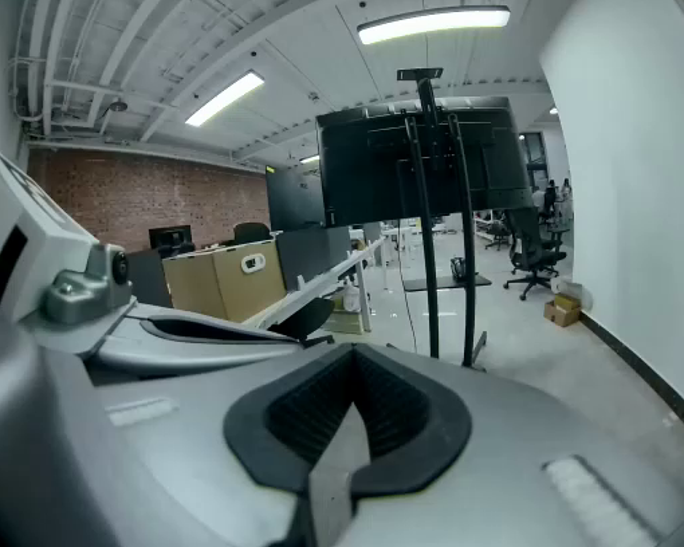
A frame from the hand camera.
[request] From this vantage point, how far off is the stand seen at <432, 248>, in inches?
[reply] 34.9 in
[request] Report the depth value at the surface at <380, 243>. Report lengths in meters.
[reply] 2.394 m
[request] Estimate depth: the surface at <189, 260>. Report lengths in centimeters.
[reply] 54.5 cm
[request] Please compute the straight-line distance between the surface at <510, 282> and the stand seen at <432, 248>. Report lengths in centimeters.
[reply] 197.2 cm
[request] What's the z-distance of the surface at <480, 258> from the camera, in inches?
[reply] 136.9 in
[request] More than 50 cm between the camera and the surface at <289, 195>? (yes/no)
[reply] yes
